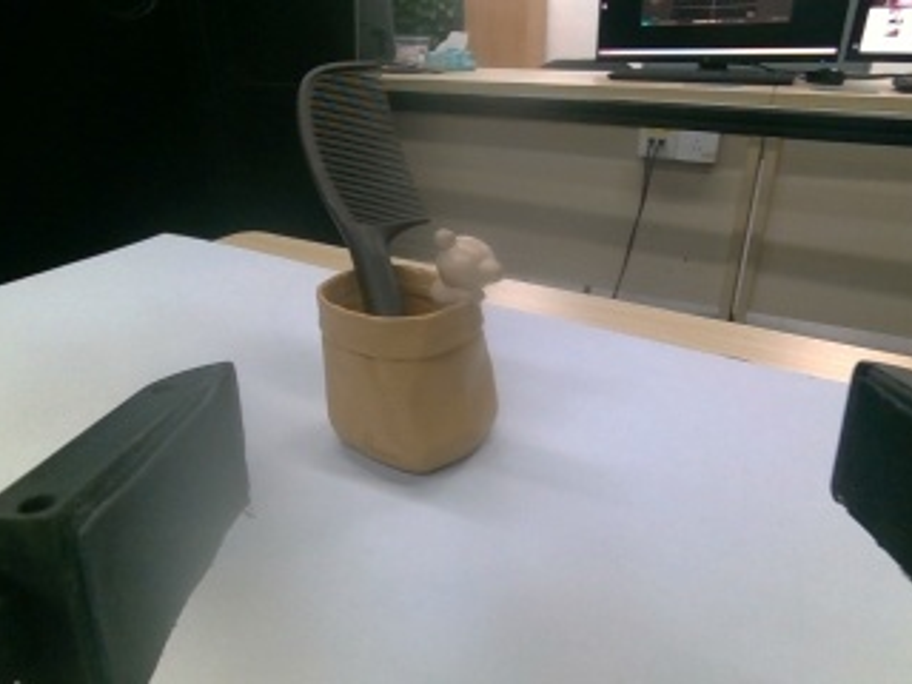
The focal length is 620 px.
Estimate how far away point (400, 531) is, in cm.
25.4
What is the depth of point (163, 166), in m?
1.372
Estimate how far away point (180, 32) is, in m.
1.302
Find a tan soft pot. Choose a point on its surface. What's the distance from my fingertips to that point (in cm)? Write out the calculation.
Where the fingertips would meet: at (532, 377), depth ≈ 11.2 cm
Tan soft pot: at (411, 391), depth ≈ 26.8 cm
Ahead = object depth − fingertip depth = 26.8 − 11.2 = 15.6 cm
Right of the fingertips ≈ -4.0 cm
Down from the fingertips ≈ 1.5 cm
Total distance = √(ahead² + right² + down²) = √(15.6² + (-4.0)² + 1.5²) = 16.2 cm
